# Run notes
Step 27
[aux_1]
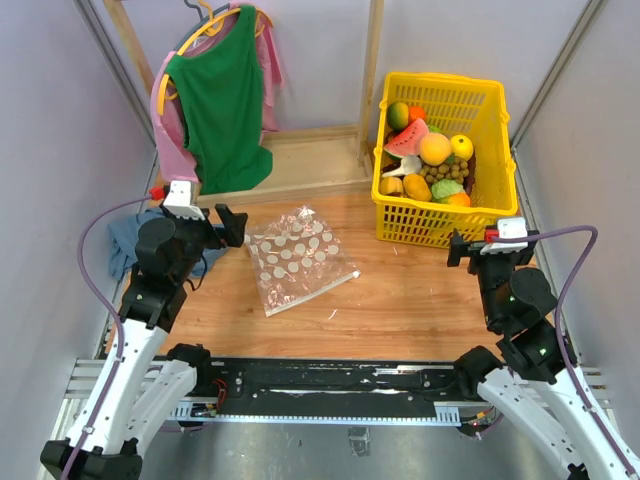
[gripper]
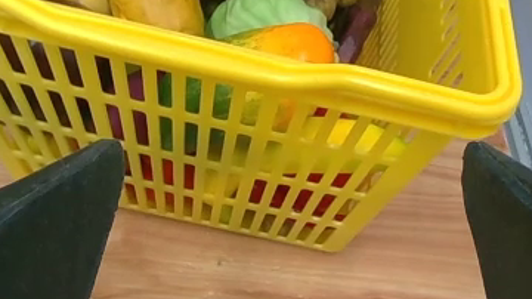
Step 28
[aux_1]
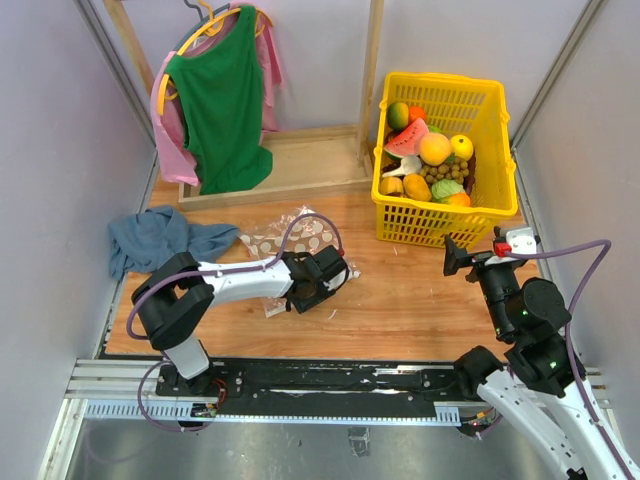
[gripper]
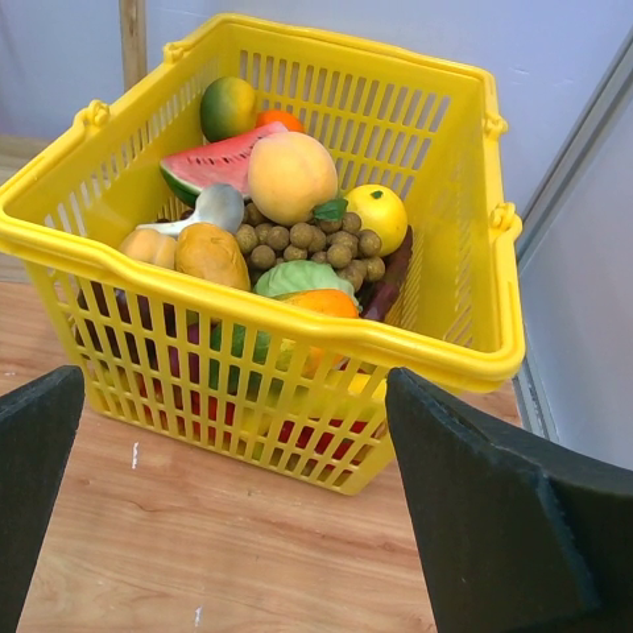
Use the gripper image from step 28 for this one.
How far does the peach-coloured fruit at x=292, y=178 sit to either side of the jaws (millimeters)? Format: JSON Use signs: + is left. {"left_mm": -38}
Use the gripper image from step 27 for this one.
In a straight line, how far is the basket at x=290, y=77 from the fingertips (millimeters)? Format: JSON {"estimate_mm": 99}
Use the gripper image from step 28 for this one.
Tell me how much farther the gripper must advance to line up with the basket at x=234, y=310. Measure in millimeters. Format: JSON {"estimate_mm": 97}
